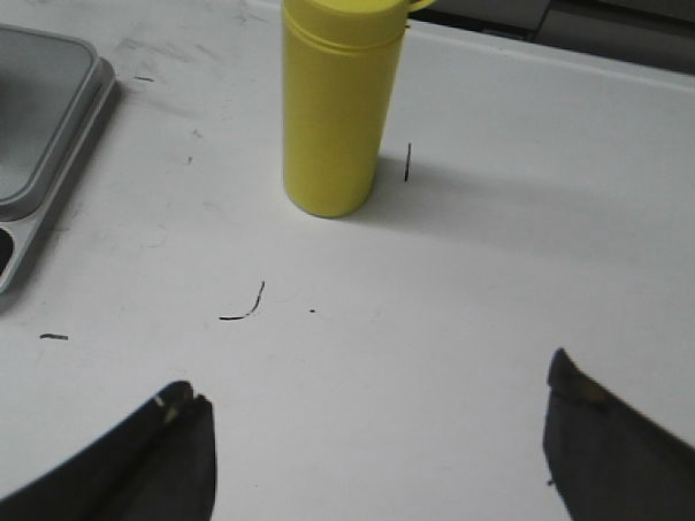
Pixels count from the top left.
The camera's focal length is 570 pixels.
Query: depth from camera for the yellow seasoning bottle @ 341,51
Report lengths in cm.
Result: ~27.2 centimeters
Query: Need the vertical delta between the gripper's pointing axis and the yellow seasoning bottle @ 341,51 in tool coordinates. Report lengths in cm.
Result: up: 7.0 centimeters
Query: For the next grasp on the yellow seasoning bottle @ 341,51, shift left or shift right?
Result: left
